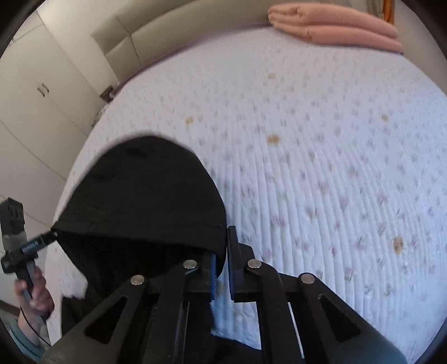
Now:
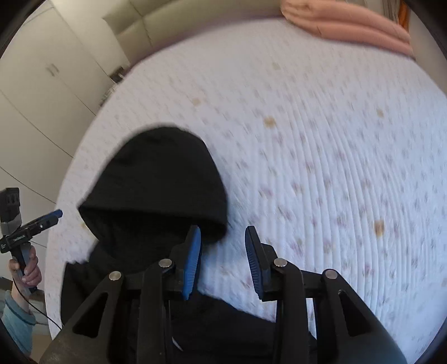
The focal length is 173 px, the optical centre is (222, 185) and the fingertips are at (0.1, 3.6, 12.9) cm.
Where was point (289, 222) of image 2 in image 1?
[306, 253]
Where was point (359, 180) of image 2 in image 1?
[374, 196]
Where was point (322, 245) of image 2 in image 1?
[343, 274]
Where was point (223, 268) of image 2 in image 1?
[236, 309]
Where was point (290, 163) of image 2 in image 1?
[302, 186]
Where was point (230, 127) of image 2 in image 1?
[230, 148]
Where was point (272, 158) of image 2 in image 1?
[281, 181]
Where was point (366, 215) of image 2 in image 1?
[384, 233]
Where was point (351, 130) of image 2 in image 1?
[360, 141]
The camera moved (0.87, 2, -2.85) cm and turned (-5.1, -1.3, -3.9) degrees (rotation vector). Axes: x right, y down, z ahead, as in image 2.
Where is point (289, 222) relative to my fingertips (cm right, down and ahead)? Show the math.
Match in image 1: (306, 253)
Lens distortion: too large to triangulate
Estimated depth ≈ 18.6 cm
Right of the camera ≈ 7.6 cm
Down from the camera ≈ 4.2 cm
From the fingertips = (right, down, depth) − fingertips = (7.6, 4.2, 18.6) − (0.1, 3.6, 12.9) = (7.5, 0.6, 5.7) cm
Would closing now pinch that exact spot? no
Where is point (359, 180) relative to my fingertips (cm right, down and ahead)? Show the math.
Match in image 1: (374, 196)
Lens distortion: too large to triangulate
Estimated depth ≈ 17.4 cm
Right of the camera ≈ 17.8 cm
Down from the camera ≈ -0.7 cm
From the fingertips = (right, down, depth) − fingertips = (17.8, -0.7, 17.4) − (0.1, 3.6, 12.9) = (17.7, -4.3, 4.5) cm
Would closing now pinch that exact spot? no
